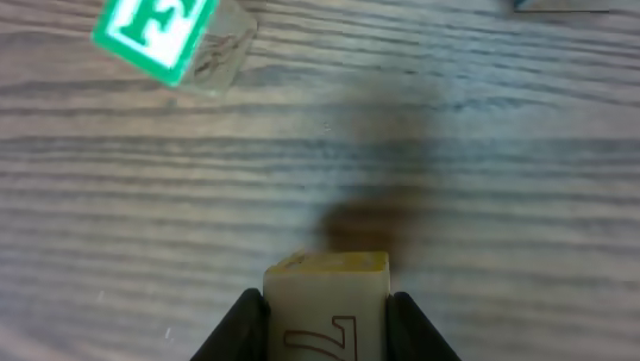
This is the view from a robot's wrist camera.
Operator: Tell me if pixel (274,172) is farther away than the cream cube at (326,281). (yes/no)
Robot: Yes
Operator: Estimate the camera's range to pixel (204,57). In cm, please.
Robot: 11.2 cm
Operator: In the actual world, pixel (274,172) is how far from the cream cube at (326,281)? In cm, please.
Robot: 6.1 cm
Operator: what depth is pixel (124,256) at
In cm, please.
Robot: 15.4 cm
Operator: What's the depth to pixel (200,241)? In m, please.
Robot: 0.147 m
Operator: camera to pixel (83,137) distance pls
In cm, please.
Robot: 15.1 cm
